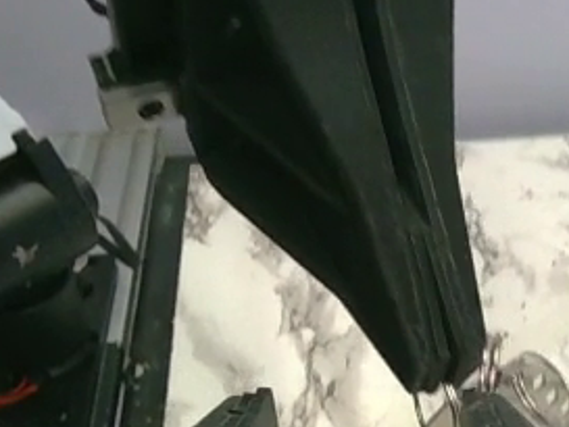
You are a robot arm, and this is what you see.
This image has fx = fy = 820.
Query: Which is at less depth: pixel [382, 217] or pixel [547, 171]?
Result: Pixel [382, 217]
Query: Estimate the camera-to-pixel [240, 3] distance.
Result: 165 mm
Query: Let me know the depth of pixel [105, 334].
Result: 555 mm
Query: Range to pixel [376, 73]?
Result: 153 mm
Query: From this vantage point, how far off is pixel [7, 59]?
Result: 747 mm
